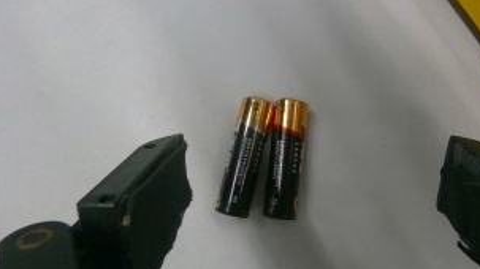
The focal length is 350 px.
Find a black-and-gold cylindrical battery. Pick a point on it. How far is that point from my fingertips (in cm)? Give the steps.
Where the fingertips would meet: at (305, 157), depth ~ 11.2 cm
Black-and-gold cylindrical battery: at (240, 176), depth ~ 13.8 cm
Ahead = object depth - fingertip depth = 13.8 - 11.2 = 2.6 cm
Right of the fingertips ~ -2.4 cm
Down from the fingertips ~ 0.9 cm
Straight-line distance = sqrt(ahead**2 + right**2 + down**2) = sqrt(2.6**2 + (-2.4)**2 + 0.9**2) = 3.7 cm
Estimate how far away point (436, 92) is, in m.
0.160
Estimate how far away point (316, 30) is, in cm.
16.2
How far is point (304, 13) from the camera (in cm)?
16.3
